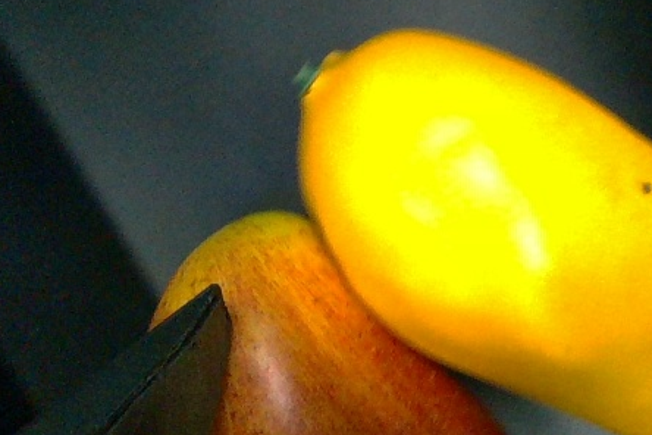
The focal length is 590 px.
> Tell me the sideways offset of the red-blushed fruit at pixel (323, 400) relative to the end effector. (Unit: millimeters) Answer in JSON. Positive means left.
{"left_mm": 22}
